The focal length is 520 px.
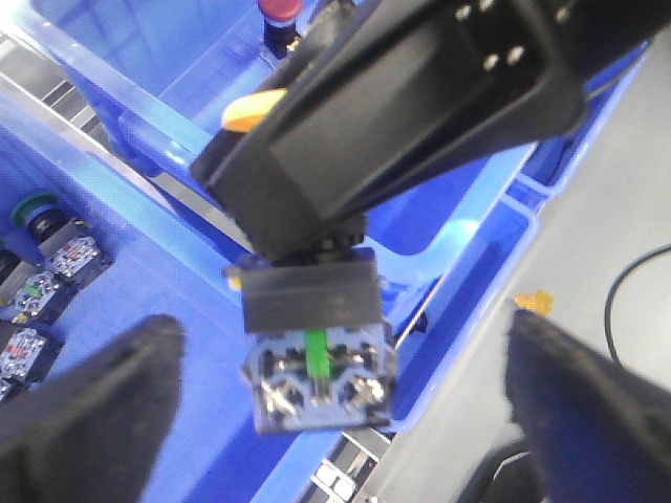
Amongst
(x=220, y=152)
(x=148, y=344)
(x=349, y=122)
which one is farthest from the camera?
(x=220, y=152)

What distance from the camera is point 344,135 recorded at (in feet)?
0.373

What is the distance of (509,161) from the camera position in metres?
0.315

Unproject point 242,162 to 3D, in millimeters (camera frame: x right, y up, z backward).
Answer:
(-21, 15, -116)

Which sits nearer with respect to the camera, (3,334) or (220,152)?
(220,152)

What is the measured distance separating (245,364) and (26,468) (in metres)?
0.074

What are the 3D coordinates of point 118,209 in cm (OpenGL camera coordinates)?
(-12.3, 1.2, -29.4)

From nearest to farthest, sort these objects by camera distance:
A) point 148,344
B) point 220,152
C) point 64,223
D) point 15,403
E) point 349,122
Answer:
point 15,403 → point 148,344 → point 349,122 → point 220,152 → point 64,223

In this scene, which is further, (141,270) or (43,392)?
(141,270)

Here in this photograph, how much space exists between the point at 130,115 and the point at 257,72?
0.223 metres

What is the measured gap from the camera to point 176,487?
36.6 cm

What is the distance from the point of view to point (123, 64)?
17.81 inches

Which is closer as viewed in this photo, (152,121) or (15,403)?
(15,403)

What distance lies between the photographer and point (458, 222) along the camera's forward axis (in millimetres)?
295

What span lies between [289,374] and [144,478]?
44 millimetres

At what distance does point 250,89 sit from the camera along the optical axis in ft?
1.704

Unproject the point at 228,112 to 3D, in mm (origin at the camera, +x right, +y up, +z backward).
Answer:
(-32, 34, -151)

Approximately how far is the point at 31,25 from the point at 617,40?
0.358 m

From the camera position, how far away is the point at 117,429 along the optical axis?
0.273 ft

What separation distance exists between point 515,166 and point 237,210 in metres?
0.239

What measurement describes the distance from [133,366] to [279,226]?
0.044 m

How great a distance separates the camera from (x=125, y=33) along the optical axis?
0.437 m

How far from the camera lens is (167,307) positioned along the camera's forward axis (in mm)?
410
